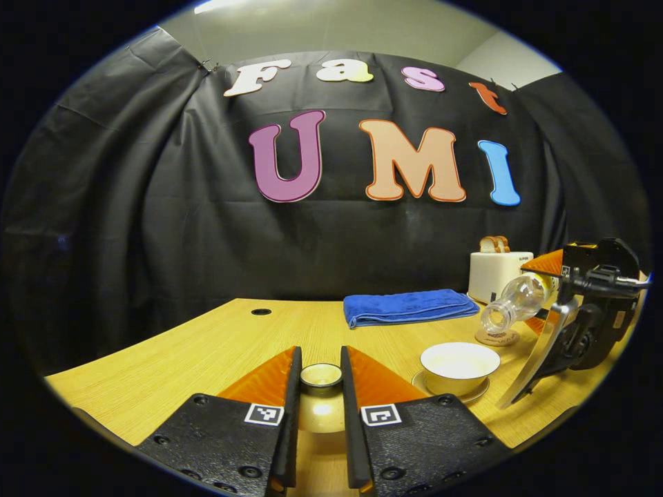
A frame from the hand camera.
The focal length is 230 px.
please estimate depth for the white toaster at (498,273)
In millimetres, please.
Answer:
425
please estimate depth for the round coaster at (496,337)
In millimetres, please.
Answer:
266
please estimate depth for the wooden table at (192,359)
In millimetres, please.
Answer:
229
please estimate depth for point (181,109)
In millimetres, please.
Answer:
477
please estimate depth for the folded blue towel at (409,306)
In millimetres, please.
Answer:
496
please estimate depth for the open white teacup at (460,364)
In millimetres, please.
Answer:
164
